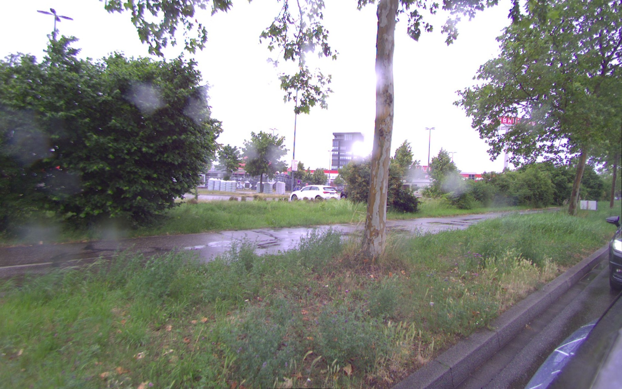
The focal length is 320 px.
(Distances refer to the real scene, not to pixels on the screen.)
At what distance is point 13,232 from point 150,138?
3.63 m

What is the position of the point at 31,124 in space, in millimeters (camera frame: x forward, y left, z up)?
(7735, 6627, 1539)

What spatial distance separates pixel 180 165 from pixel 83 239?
2824mm

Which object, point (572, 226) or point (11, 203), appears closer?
point (11, 203)

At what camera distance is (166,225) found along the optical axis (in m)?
9.25

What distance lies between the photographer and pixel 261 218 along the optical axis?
43.4 ft

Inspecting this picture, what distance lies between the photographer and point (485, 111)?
1427cm

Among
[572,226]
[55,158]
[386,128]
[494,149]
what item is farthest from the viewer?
[494,149]

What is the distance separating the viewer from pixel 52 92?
24.3ft

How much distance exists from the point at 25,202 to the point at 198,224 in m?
3.98

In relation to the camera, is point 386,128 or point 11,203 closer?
point 386,128

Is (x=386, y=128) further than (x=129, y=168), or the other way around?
(x=129, y=168)

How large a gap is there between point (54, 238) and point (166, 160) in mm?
2976

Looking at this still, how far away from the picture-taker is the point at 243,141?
37.1 metres

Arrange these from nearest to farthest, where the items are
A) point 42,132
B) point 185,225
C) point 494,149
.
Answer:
point 42,132, point 185,225, point 494,149

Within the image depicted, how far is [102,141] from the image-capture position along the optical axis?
7.66 meters

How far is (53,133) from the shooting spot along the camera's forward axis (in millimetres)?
7228

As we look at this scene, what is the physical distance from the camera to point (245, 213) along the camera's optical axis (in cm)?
1454

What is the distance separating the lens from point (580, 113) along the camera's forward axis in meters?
12.3

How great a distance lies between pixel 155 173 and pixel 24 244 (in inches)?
119

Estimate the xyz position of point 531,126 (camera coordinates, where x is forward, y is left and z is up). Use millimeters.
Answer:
(14694, -10267, 2801)

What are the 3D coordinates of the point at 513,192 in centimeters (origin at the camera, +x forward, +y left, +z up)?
(3022, -1945, -18)

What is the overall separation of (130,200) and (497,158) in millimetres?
17737
